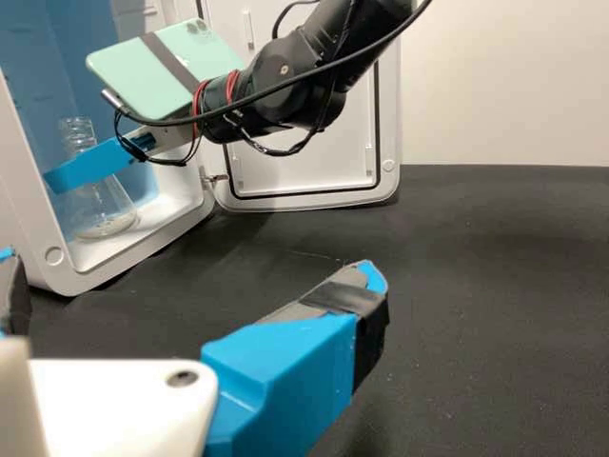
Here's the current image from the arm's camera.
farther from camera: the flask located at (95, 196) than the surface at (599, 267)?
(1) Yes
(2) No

1

